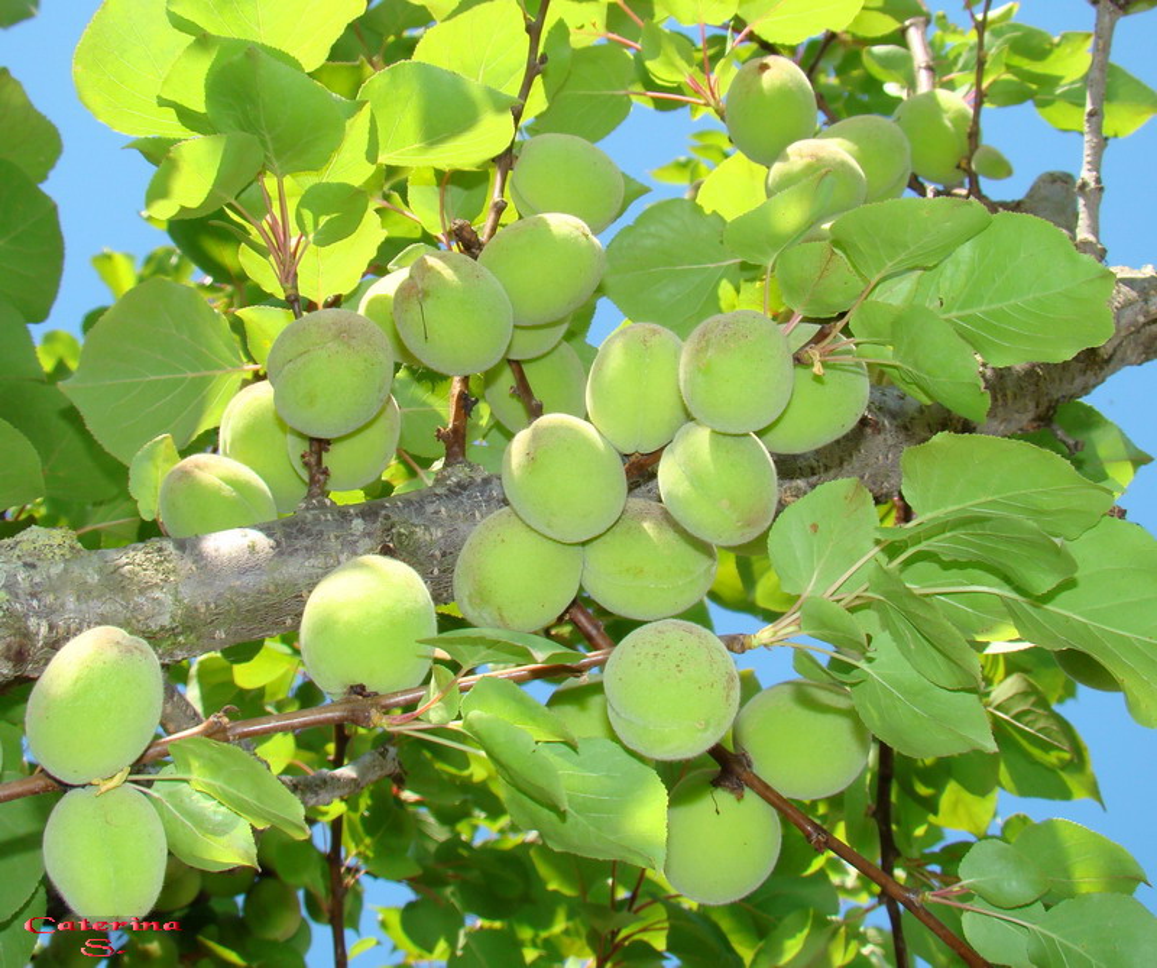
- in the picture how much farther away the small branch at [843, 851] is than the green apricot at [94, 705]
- 6.3 cm.
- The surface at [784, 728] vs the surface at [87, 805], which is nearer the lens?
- The surface at [87, 805].
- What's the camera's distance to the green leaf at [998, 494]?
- 42.2 cm.
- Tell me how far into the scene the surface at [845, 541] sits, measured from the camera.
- 43.1 cm.
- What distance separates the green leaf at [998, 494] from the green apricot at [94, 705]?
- 23.4 cm.
